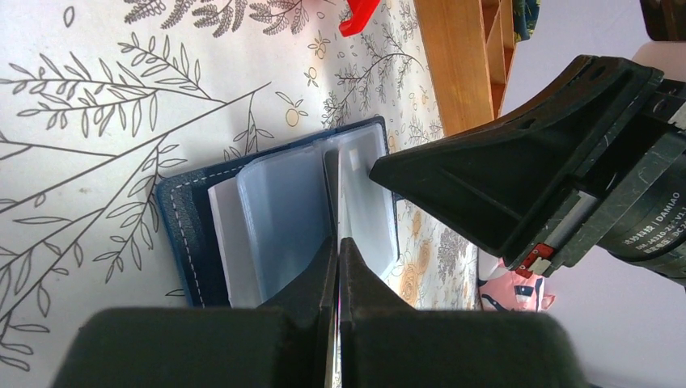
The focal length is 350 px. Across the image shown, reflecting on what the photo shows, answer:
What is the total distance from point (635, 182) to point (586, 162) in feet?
0.06

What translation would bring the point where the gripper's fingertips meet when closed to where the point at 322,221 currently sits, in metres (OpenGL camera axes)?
(-0.008, 0.008, -0.015)

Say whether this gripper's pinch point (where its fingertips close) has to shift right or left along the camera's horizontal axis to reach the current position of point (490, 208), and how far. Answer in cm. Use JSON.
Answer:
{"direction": "right", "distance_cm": 7.7}

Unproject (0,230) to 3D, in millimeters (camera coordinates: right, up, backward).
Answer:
(-76, -7, -76)

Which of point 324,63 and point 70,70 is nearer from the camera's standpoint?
point 70,70

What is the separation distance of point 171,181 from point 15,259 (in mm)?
40

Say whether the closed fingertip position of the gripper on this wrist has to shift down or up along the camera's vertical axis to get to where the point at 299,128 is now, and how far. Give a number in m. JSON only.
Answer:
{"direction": "up", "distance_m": 0.050}

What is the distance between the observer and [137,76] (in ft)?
0.32

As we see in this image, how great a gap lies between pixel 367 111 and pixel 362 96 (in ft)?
0.04

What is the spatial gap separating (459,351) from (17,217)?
9.7cm

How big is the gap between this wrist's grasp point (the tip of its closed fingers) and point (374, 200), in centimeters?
6.4

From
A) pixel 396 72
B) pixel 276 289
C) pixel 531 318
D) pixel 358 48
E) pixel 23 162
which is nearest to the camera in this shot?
pixel 531 318

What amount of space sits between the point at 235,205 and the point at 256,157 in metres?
0.02

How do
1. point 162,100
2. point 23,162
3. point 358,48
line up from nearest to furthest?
point 23,162 → point 162,100 → point 358,48

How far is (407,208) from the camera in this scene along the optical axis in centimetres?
27.9

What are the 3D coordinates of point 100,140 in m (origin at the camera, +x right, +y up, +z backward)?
(-0.065, 0.015, -0.092)

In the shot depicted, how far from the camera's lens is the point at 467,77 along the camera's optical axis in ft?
0.98

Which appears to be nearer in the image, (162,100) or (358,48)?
(162,100)

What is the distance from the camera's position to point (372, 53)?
219mm

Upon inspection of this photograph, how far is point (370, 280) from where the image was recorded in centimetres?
9.4

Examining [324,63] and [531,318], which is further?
[324,63]

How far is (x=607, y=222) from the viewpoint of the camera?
0.482 ft

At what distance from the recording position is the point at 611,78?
13.6 centimetres

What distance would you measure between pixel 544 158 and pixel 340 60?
4.50 inches

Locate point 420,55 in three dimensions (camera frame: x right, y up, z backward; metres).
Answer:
(0.063, 0.119, -0.288)

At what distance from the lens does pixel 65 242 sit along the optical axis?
0.09m

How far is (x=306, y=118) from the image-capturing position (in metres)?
0.17
